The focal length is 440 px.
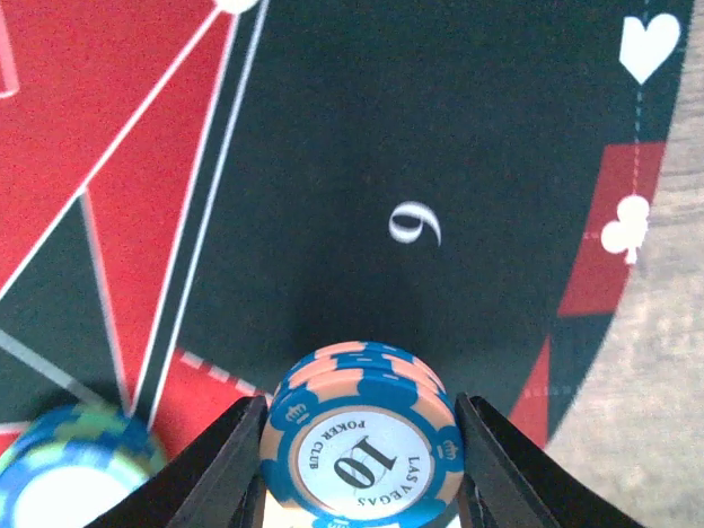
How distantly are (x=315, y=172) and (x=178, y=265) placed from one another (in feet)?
0.131

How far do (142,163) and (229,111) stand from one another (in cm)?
2.3

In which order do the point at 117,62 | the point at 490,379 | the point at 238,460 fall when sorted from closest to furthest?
the point at 238,460 → the point at 117,62 → the point at 490,379

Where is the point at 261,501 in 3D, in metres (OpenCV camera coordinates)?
(-0.018, 0.048, 0.088)

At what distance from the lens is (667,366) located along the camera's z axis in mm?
119

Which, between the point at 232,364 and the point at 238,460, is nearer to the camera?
the point at 238,460

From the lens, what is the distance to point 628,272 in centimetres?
11.3

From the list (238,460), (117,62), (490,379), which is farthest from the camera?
(490,379)

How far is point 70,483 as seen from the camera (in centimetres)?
10.2

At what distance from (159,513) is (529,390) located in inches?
3.84

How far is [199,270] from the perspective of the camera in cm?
10.7

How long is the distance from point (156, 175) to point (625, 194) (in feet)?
0.373

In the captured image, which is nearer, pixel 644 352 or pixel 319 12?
pixel 319 12

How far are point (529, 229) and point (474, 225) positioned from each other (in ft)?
0.047

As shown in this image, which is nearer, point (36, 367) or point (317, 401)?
point (317, 401)

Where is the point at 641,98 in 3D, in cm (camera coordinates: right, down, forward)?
(6.9, -3.9, 10.4)

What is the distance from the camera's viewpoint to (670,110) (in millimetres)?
105

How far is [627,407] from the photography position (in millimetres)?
122

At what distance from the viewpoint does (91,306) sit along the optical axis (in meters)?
0.107

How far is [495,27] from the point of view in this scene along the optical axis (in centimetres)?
9.9

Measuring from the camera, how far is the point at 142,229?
0.104 meters

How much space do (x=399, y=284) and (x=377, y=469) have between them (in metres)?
0.044

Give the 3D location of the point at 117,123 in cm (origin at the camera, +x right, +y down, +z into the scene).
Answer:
(-5.3, -3.2, 9.9)
